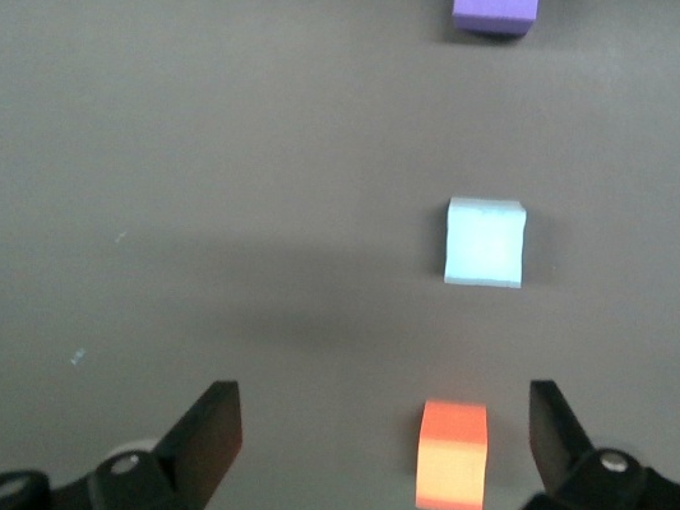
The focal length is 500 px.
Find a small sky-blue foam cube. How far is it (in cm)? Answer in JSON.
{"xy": [485, 228], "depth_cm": 39.4}
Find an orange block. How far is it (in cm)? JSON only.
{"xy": [453, 429], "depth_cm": 45.0}
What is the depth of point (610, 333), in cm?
45.6
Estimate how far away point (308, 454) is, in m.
0.52
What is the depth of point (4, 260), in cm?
52.5
